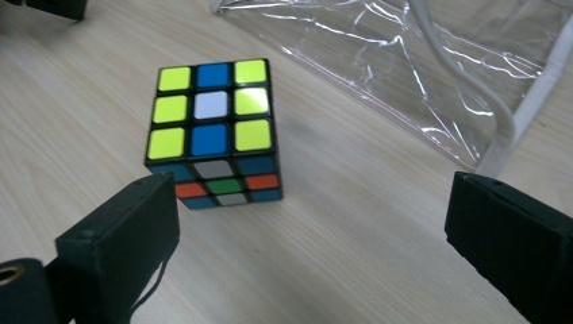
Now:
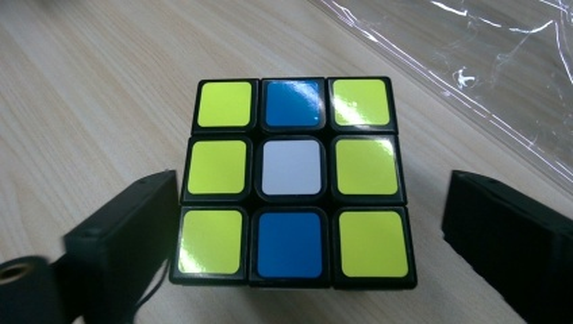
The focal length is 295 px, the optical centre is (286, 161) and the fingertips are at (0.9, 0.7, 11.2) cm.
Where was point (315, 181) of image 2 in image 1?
[223, 110]
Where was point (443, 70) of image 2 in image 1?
[341, 71]
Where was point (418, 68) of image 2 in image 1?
[322, 70]
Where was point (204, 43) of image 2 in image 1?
[168, 63]
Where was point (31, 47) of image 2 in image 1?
[36, 73]
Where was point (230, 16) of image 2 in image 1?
[186, 44]
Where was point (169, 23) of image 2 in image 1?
[142, 51]
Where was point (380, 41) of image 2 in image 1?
[294, 53]
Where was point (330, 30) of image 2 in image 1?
[258, 48]
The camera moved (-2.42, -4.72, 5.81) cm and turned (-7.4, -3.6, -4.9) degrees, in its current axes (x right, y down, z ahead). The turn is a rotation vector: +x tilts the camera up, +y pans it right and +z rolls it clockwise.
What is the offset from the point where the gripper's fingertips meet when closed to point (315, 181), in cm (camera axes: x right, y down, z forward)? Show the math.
Same point in image 1: (223, 110)
Lens distortion: small
Corrected for the turn = (223, 110) rotated by (7.4, 3.6, 4.9) degrees = (247, 66)
Disparity in y = 66 − 181 = -115 px
Pixels from centre = 66 − 161 = -95 px
Depth = (focal length × move down − pixels from centre × move ahead) / disparity = (295 × (-4.72) − (-95) × 5.81) / (-115) = (-1392.4 − (-551.95)) / (-115) = -840.45 / (-115) = 7.3 cm
Right of the camera = (x − centre x) × depth / focal length = (315 − 286) × 7.3 / 295 = 0.7 cm
Down from the camera = (y − centre y) × depth / focal length = (181 − 161) × 7.3 / 295 = 0.5 cm
Offset = (right, down, depth) − fingertips = (0.7, 0.5, 7.3) − (0.9, 0.7, 11.2) = (-0.2, -0.2, -3.9) cm
Is that point where the fingertips would close? maybe
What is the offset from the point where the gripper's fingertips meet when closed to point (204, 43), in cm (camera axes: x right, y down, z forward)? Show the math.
Same point in image 1: (168, 63)
Lens distortion: small
Corrected for the turn = (168, 63) rotated by (7.4, 3.6, 4.9) degrees = (194, 12)
Disparity in y = 12 − 43 = -31 px
Pixels from centre = 12 − 161 = -149 px
Depth = (focal length × move down − pixels from centre × move ahead) / disparity = (295 × (-4.72) − (-149) × 5.81) / (-31) = (-1392.4 − (-865.69)) / (-31) = -526.71 / (-31) = 17.0 cm
Right of the camera = (x − centre x) × depth / focal length = (204 − 286) × 17.0 / 295 = -4.7 cm
Down from the camera = (y − centre y) × depth / focal length = (43 − 161) × 17.0 / 295 = -6.8 cm
Offset = (right, down, depth) − fingertips = (-4.7, -6.8, 17.0) − (0.9, 0.7, 11.2) = (-5.6, -7.5, 5.8) cm
Is that point where the fingertips would close? no
